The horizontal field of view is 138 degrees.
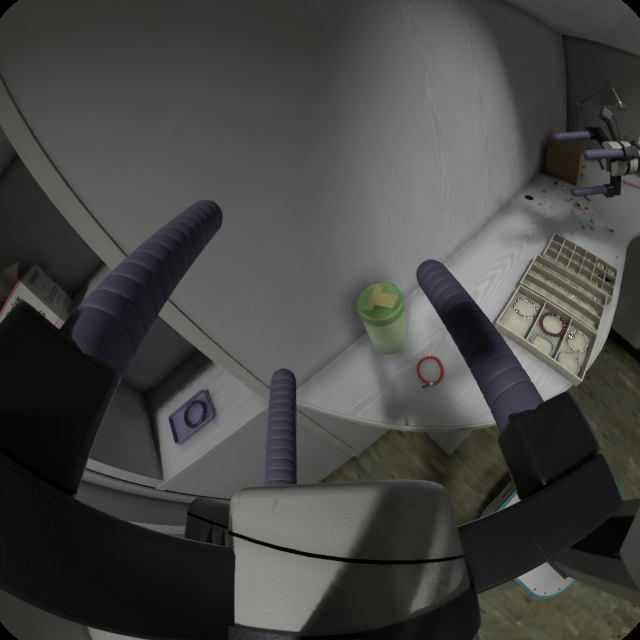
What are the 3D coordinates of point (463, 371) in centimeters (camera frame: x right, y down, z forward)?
(25.8, 9.2, 42.3)

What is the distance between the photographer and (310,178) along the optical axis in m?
0.292

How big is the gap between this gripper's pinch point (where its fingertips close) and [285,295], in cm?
23.8

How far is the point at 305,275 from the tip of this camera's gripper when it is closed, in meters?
0.238

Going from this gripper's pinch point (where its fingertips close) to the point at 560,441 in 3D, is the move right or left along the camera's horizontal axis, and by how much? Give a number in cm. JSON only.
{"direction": "right", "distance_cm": 7.0}

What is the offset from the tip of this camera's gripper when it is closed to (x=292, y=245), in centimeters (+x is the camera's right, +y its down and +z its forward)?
(-3.0, -8.2, 19.3)

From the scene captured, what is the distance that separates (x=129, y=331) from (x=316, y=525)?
1.89 inches

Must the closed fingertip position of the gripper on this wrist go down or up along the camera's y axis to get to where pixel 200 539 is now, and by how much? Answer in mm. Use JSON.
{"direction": "down", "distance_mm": 61}

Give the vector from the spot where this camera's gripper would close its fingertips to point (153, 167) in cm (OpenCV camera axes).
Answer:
(-15.4, -13.2, 5.0)

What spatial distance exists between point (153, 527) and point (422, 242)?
2.962ft

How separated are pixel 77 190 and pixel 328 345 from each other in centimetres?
45.2

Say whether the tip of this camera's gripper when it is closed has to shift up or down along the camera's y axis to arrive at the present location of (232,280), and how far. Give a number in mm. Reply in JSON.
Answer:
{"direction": "up", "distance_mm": 35}

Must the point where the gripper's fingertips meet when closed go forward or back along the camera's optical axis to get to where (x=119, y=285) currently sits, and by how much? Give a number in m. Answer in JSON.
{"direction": "back", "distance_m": 0.096}

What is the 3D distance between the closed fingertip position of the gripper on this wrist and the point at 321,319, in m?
0.303

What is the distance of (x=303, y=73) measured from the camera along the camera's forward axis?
0.204 m

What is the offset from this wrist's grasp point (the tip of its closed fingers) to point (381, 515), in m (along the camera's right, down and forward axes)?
(0.016, 0.044, -0.108)

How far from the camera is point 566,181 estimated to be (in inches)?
23.41

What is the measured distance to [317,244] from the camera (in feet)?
1.162

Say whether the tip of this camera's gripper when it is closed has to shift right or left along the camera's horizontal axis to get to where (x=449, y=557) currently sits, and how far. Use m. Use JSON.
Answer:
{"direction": "right", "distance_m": 0.029}

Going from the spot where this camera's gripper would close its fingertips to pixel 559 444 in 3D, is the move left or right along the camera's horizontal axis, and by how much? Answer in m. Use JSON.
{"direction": "right", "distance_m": 0.069}
